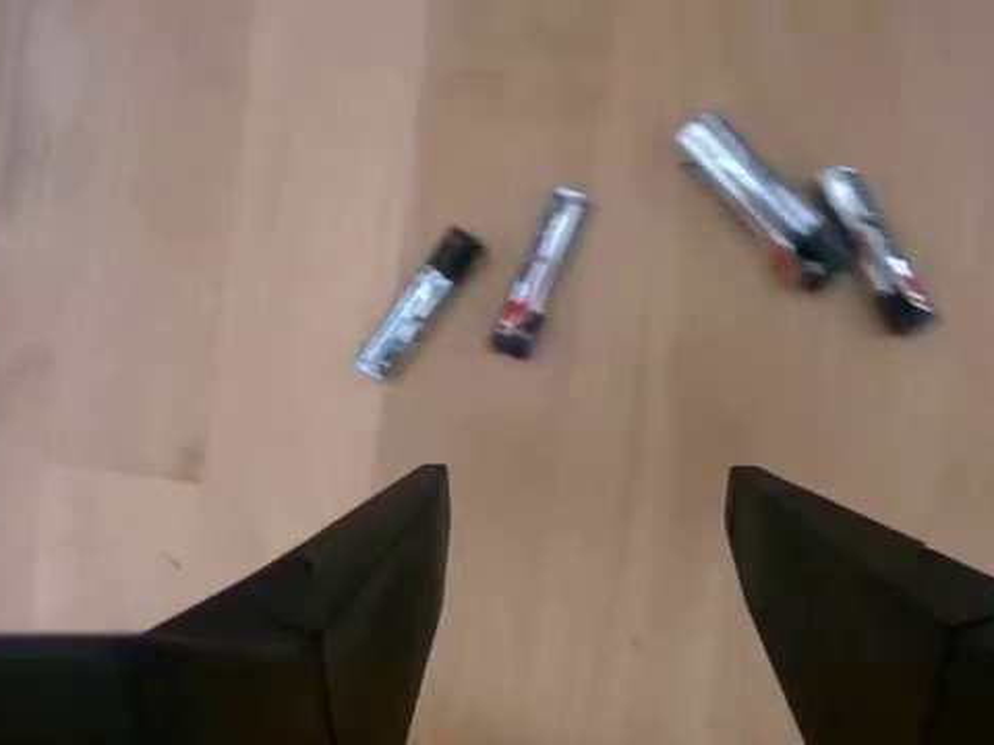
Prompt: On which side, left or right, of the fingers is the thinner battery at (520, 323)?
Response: left

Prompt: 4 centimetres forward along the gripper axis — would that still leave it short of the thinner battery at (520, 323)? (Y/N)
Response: Y

